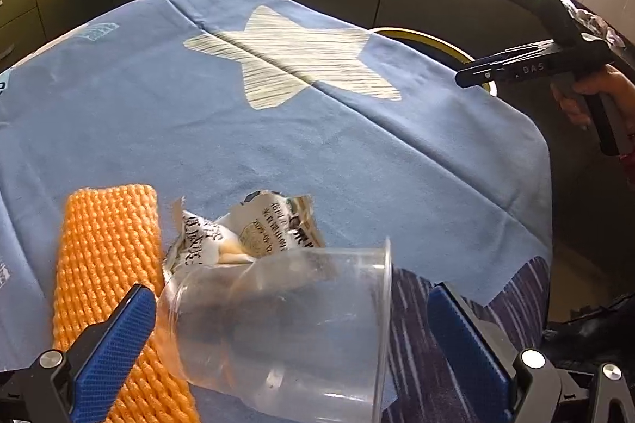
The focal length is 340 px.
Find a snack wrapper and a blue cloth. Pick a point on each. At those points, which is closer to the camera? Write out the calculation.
Snack wrapper: at (270, 222), depth ≈ 16.5 cm
Blue cloth: at (445, 170), depth ≈ 23.6 cm
Comparison: 16.5 < 23.6
Closer to the camera: snack wrapper
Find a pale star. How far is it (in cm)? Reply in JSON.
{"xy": [282, 57], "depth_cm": 31.1}
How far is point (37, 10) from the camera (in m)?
0.937
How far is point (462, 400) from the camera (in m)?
0.134
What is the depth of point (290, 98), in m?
0.271
